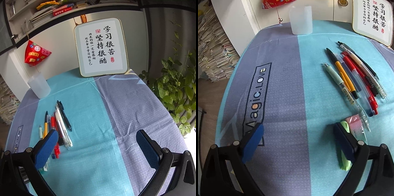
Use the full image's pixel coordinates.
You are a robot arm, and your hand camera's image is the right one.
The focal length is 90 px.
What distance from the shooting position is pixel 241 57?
8.87 inches

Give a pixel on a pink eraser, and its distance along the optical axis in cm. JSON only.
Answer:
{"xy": [354, 122], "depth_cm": 10.6}

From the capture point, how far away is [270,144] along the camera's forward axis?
112 mm

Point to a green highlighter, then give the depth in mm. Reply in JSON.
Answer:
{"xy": [345, 163], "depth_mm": 81}

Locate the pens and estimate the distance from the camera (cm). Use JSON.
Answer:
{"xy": [352, 75], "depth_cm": 14.0}

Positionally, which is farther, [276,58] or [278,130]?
[276,58]

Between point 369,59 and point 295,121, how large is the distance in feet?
0.744

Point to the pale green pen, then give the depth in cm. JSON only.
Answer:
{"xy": [335, 77], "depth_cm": 14.0}

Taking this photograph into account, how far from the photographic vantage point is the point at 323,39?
0.681 ft

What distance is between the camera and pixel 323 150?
10.0 cm

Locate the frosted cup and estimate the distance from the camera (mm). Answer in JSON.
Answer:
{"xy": [301, 20], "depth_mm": 191}

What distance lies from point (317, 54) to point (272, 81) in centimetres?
10.9

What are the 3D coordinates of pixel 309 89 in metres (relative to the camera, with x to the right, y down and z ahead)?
(0.020, -0.013, 0.143)

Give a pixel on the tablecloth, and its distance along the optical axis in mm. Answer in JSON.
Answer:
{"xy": [284, 84], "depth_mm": 154}

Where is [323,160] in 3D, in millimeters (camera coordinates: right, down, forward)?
(34, 79, 94)

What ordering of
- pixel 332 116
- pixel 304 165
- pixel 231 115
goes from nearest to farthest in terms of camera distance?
pixel 304 165
pixel 332 116
pixel 231 115

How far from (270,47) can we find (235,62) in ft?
2.764

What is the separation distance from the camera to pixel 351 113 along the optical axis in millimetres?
114

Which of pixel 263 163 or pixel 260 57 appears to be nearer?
pixel 263 163

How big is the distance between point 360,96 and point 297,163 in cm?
13.8

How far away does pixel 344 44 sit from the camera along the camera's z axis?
0.179 meters

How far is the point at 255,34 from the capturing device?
1.587 feet

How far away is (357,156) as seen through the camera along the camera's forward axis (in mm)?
49
